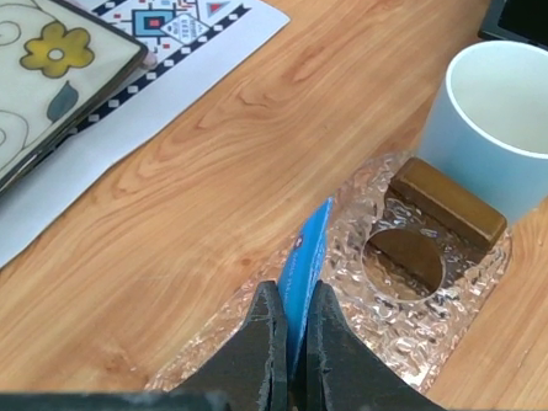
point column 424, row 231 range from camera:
10.3 inches
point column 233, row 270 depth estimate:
12.5 inches
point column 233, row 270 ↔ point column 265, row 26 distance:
8.6 inches
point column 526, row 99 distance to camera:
11.8 inches
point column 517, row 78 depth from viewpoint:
11.7 inches
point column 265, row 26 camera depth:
17.2 inches
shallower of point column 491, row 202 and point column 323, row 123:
Point column 491, row 202
